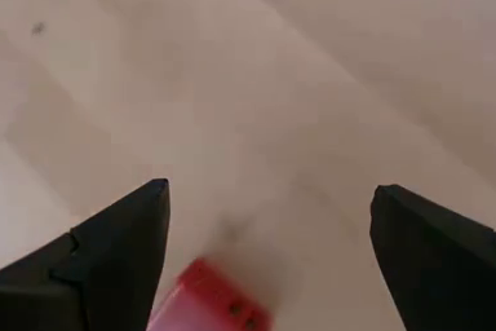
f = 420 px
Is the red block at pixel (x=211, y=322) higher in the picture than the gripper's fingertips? No.
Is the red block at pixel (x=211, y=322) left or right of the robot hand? From what I can see, left.
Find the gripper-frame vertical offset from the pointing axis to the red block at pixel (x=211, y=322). Approximately 7.8 cm down.
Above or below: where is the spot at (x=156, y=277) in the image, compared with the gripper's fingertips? In the image, the spot at (x=156, y=277) is below the gripper's fingertips.
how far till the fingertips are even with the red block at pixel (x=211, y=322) 3.4 cm in the pointing direction.
